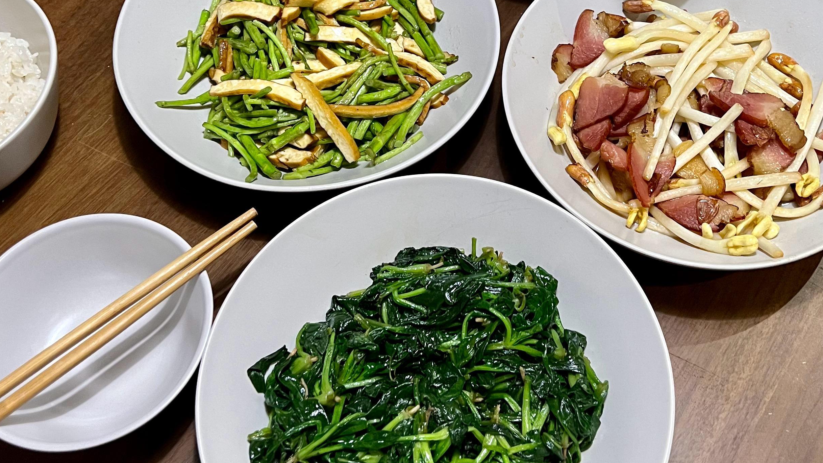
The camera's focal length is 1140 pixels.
<question>distance from camera to the point at 678,157? Measure in millimetres. Reply in plain English.</question>
<answer>The photo places the point at 678,157 at a depth of 574mm.</answer>
<question>distance from camera to the plate of stir-fried spinach seen at 433,408? Measure in millimetres. Reply in plain English.</question>
<answer>The photo places the plate of stir-fried spinach seen at 433,408 at a depth of 499mm.</answer>
<question>distance from camera to the plate of bean sprouts with cured pork seen at 702,106? Measure in millimetres. Reply in plain English.</question>
<answer>The photo places the plate of bean sprouts with cured pork seen at 702,106 at a depth of 593mm.</answer>
<question>distance from camera to the plate of green beans with tofu seen at 306,41? Measure in millimetres. Reply in plain English.</question>
<answer>The photo places the plate of green beans with tofu seen at 306,41 at a depth of 619mm.</answer>
<question>distance from camera to the point at 623,399? Measure in millimetres. Reply in plain English.</question>
<answer>The photo places the point at 623,399 at a depth of 504mm.</answer>
<question>distance from camera to the point at 316,21? Measure in millimetres. Reply in plain English.</question>
<answer>The photo places the point at 316,21 at a depth of 624mm.</answer>
<question>From the camera, how far is the point at 305,33? Measure in millimetres. Reply in plain English.</question>
<answer>The estimated depth of the point at 305,33 from the camera is 621mm.</answer>
